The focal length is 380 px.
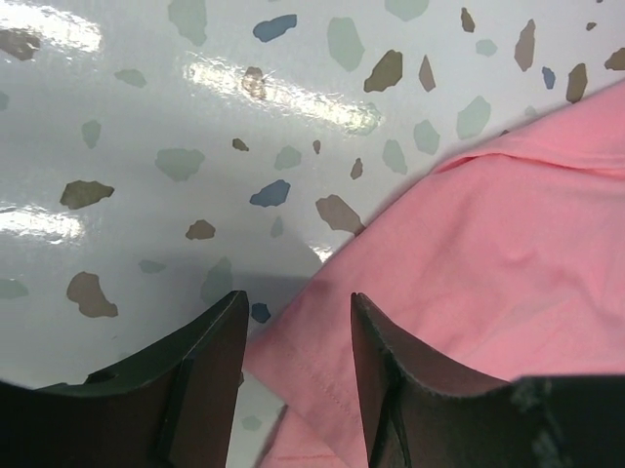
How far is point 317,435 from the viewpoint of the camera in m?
0.181

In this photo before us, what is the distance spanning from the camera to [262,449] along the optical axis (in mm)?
177

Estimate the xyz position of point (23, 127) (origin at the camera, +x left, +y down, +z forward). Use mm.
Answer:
(87, -32, 111)

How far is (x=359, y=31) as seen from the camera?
0.140 meters

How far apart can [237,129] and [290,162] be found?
23mm

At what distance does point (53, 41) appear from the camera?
0.108 m

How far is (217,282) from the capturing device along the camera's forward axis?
0.481ft

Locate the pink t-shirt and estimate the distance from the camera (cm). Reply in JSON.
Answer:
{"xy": [508, 245], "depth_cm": 18.7}

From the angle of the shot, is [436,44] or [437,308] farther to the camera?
[437,308]

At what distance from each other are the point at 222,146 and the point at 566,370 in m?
0.240

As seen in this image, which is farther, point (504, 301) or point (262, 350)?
point (504, 301)

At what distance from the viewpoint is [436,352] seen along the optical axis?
8.9 centimetres

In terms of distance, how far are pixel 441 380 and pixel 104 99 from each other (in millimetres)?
122

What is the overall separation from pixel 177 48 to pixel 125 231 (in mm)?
63

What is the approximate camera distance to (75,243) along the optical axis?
12.4 centimetres

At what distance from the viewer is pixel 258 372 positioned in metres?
0.163

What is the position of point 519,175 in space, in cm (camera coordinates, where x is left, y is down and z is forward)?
(-9.4, -2.9, 17.7)

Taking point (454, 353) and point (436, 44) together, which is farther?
point (454, 353)
